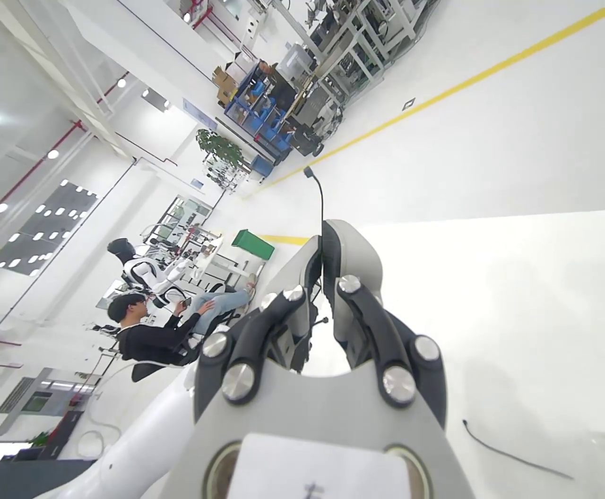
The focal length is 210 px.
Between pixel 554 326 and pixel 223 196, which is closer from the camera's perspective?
pixel 554 326

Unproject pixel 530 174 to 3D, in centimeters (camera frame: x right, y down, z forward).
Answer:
(101.5, -28.5, 102.1)

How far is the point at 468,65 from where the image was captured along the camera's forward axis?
70.03 inches

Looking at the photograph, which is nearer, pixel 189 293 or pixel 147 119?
pixel 189 293

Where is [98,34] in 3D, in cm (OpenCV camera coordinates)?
(-361.7, -323.7, 338.3)

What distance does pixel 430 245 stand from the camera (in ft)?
1.458

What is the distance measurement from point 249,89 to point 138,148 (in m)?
3.691

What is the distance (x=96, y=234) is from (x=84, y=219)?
1.360 ft

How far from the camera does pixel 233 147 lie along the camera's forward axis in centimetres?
493.2

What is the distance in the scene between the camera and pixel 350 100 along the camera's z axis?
11.845 ft

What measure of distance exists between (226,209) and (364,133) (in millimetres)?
4559

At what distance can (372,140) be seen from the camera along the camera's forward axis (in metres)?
2.378

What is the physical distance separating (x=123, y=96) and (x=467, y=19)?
7294mm

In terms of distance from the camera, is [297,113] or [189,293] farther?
[297,113]

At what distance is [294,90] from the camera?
3975mm

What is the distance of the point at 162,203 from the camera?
5786 millimetres

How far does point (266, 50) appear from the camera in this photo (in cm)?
435.5
